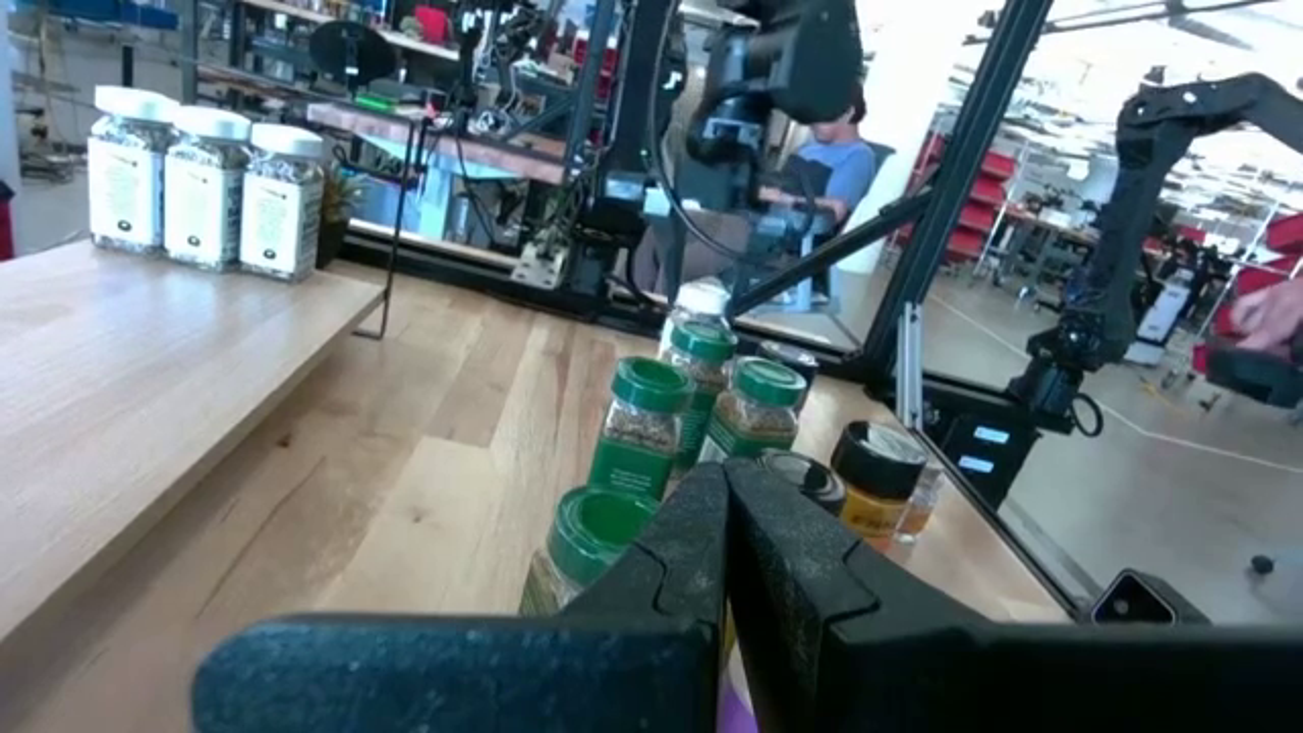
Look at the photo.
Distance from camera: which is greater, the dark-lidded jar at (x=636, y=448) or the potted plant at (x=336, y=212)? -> potted plant
